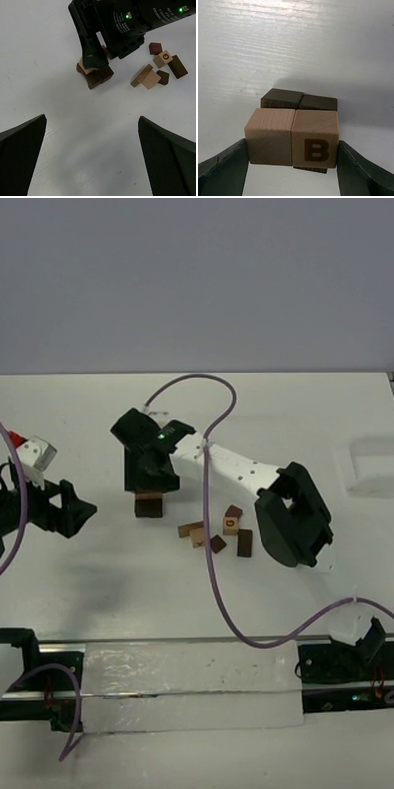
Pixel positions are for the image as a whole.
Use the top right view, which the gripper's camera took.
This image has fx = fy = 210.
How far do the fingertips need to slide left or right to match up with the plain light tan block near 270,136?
0.014 m to the left

